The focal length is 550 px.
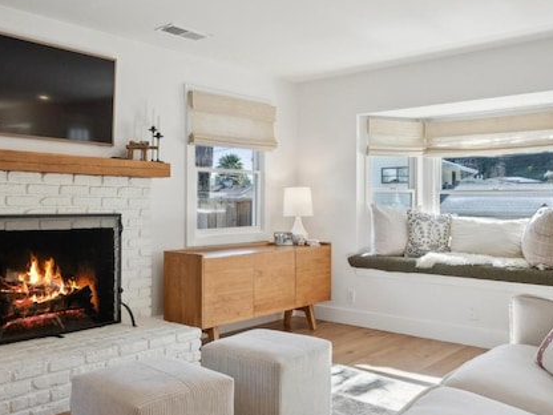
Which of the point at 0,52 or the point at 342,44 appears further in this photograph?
the point at 342,44

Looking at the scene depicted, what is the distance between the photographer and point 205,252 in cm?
458

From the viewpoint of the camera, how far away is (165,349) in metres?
3.65

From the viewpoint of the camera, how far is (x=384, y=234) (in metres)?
5.27

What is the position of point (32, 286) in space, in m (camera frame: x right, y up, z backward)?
(-1.67, -0.54, -3.65)

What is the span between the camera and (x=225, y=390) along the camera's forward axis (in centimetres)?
223

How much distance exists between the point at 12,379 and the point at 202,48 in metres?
2.90

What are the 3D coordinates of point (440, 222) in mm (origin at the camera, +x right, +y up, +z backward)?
(1566, -147, -5302)

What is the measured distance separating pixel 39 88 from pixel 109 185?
2.69 feet

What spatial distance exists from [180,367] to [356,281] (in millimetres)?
3250

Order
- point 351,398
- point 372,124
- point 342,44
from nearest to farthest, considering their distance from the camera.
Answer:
point 351,398 → point 342,44 → point 372,124

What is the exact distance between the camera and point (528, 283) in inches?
171

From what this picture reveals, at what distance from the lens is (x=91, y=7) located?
3.51 metres

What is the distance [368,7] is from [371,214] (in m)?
2.36

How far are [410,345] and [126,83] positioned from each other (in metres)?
3.14

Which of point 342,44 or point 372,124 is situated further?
point 372,124

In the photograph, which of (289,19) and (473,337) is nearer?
(289,19)

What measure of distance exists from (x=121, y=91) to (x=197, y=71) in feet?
2.71

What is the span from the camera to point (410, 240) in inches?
209

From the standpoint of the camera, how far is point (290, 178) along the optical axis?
576cm

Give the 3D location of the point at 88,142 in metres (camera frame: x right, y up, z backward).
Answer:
(-1.38, 0.47, -3.93)

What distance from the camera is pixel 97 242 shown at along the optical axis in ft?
13.1

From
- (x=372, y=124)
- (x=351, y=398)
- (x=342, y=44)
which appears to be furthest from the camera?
(x=372, y=124)
